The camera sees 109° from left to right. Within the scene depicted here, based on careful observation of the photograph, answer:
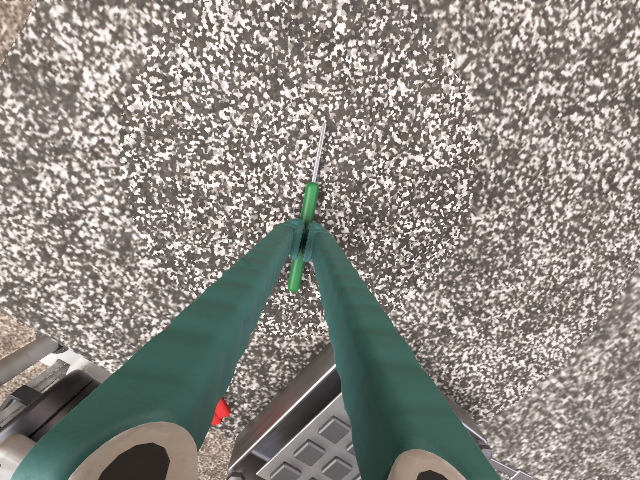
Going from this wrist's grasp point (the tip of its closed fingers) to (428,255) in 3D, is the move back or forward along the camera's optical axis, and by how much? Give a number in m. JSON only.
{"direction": "forward", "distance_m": 0.046}

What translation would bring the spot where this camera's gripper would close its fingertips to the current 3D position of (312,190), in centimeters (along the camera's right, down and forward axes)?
(1.2, -6.3, -0.4)

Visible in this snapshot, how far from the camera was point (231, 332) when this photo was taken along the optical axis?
8.2cm

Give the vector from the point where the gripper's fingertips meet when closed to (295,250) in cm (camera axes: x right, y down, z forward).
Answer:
(-0.7, 1.3, -3.2)

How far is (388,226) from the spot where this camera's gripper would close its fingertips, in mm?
127

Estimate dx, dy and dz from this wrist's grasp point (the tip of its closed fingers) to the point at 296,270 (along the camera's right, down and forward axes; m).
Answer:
(-0.011, 0.044, 0.021)

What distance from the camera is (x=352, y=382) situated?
0.09 metres

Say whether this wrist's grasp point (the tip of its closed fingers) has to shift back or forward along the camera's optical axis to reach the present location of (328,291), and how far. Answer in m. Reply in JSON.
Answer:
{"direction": "back", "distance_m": 0.142}

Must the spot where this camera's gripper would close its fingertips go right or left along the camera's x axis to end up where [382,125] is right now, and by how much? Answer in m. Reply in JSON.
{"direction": "right", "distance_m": 0.104}

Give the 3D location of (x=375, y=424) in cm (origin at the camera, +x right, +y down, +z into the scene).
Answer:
(1.6, 5.4, 6.7)

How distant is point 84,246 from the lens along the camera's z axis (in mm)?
317

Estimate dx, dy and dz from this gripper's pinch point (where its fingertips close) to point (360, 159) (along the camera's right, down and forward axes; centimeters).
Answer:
(7.7, -10.8, 0.7)

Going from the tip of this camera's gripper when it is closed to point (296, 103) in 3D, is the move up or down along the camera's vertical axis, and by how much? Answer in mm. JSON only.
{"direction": "up", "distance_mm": 171}

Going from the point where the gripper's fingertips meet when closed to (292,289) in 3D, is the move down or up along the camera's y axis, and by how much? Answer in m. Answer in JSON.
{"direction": "down", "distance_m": 0.072}

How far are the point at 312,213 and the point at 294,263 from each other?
0.245 ft

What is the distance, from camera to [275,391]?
1.285ft

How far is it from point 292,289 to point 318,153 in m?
0.19

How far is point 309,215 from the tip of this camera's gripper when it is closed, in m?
0.03

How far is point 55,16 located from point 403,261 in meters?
0.52

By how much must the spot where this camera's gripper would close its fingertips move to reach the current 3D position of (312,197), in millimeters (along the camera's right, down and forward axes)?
(12, -55, -2)
